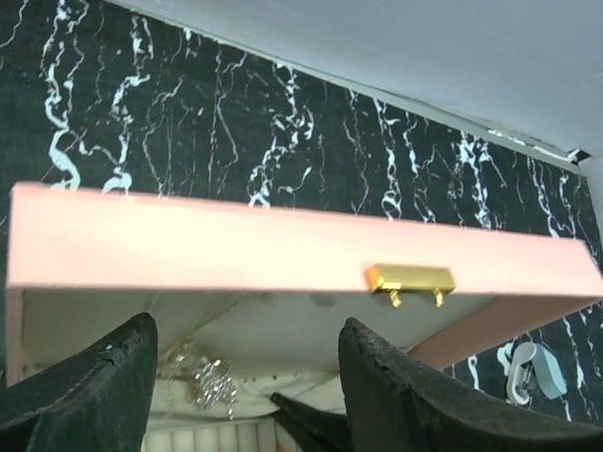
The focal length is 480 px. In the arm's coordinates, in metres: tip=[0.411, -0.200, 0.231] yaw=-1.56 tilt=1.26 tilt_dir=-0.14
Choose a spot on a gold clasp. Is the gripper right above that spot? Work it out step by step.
Gold clasp: pixel (391, 279)
Going straight down, the gripper lands at: (113, 390)
Error right in the image ≈ 0.035 m
Error up in the image ≈ 0.013 m
Image right, in the arm's axes = (cos(yaw), sin(yaw)) = (cos(-1.56), sin(-1.56)) = (0.011, -1.000)
Image up, in the arm's axes = (-sin(yaw), cos(yaw)) = (1.000, 0.011)
Move = error right * image right + error up * image up = 0.035 * (0.011, -1.000) + 0.013 * (1.000, 0.011) = (0.013, -0.035) m
Target = tip + move = (0.411, -0.200) + (0.013, -0.035) = (0.424, -0.235) m
Length of the move = sqrt(0.013^2 + (-0.035)^2) = 0.037 m
Lined up (within 0.02 m)? 0.037 >= 0.02, so no
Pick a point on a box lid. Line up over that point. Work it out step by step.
Box lid: pixel (251, 279)
Going straight down, the gripper lands at: (113, 390)
Error right in the image ≈ -0.010 m (measured in the arm's xy plane; from this camera angle, the point appears right of the landing spot)
Error up in the image ≈ 0.008 m
Image right, in the arm's axes = (cos(yaw), sin(yaw)) = (cos(-1.56), sin(-1.56)) = (0.011, -1.000)
Image up, in the arm's axes = (-sin(yaw), cos(yaw)) = (1.000, 0.011)
Move = error right * image right + error up * image up = -0.010 * (0.011, -1.000) + 0.008 * (1.000, 0.011) = (0.008, 0.010) m
Target = tip + move = (0.411, -0.200) + (0.008, 0.010) = (0.419, -0.190) m
Length of the move = sqrt(0.008^2 + 0.010^2) = 0.013 m
Lined up before moving (within 0.02 m)? 0.013 < 0.02, so yes
